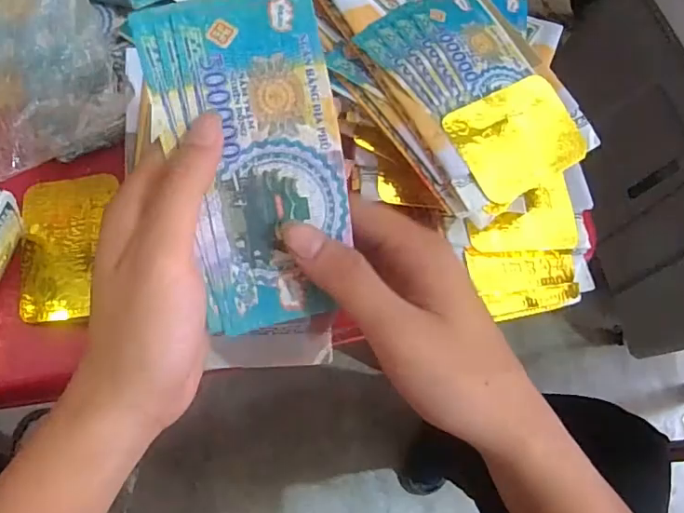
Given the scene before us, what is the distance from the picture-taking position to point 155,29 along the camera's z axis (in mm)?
220

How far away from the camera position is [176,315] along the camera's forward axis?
0.686ft

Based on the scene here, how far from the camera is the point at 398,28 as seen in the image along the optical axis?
14.39 inches

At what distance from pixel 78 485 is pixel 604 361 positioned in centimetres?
101.2

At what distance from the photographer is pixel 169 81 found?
0.226 m

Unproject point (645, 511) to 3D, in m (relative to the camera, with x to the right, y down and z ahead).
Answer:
(0.277, 0.207, 0.411)

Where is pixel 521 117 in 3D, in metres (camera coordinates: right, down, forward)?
(0.124, -0.091, 0.366)

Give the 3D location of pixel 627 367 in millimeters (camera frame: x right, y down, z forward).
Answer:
(580, 206, 1023)

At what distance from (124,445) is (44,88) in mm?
235

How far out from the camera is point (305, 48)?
0.778 feet

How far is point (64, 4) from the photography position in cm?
33.4

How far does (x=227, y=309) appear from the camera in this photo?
248 mm

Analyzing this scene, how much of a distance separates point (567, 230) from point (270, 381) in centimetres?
50.7

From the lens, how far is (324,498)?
0.787 metres

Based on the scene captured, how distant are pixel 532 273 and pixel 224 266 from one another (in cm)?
23.8

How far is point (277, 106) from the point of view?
24.0cm
